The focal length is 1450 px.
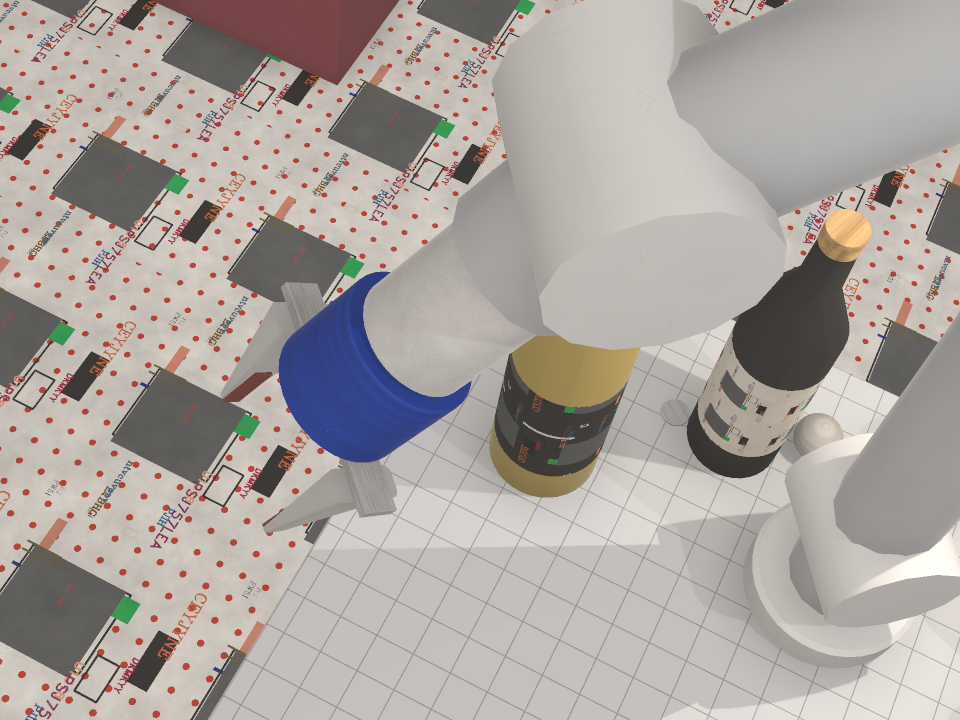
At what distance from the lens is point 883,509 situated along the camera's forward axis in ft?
3.073

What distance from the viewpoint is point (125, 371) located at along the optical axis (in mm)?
2131

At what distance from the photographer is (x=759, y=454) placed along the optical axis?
3.736 feet

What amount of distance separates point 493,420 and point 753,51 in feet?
2.170

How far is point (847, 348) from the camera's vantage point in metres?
2.274

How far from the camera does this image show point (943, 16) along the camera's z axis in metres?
0.517

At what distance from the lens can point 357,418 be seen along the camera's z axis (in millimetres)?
673

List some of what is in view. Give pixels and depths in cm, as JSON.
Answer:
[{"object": "coin", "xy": [675, 412], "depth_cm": 119.8}, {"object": "ball", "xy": [816, 432], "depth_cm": 116.0}]

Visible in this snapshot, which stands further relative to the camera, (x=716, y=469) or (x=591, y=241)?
(x=716, y=469)

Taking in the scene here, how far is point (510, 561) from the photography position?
1.121 m

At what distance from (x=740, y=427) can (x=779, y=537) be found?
0.091 m

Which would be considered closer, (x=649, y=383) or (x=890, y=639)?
(x=890, y=639)

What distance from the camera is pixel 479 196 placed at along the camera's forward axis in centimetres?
61.1

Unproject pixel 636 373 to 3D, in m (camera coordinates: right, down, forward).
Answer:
(0.131, 0.011, 1.215)

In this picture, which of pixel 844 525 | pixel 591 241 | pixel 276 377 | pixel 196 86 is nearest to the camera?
pixel 591 241

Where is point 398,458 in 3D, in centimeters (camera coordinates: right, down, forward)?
(-6.5, 7.8, 115.5)

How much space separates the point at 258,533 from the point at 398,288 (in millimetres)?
1431

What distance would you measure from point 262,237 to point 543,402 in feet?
4.343
